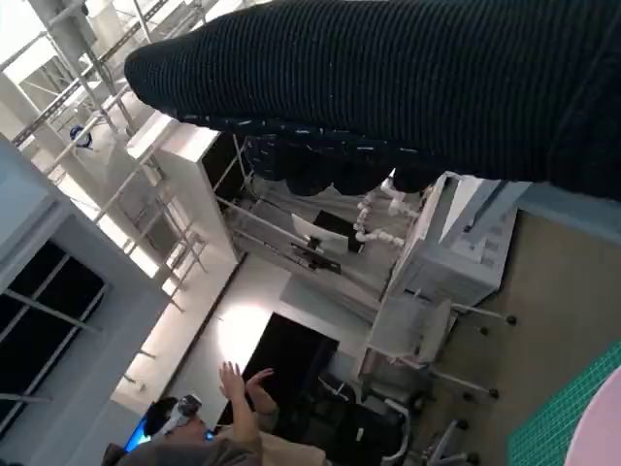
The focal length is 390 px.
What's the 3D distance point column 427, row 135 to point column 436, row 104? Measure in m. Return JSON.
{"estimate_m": 0.005}

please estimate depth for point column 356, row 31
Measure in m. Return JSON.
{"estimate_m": 0.066}

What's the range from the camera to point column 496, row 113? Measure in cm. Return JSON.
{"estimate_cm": 6.0}

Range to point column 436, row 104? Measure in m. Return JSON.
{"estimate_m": 0.063}

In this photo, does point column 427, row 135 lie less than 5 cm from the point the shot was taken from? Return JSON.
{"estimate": false}

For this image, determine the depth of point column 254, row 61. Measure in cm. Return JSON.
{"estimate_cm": 7.2}

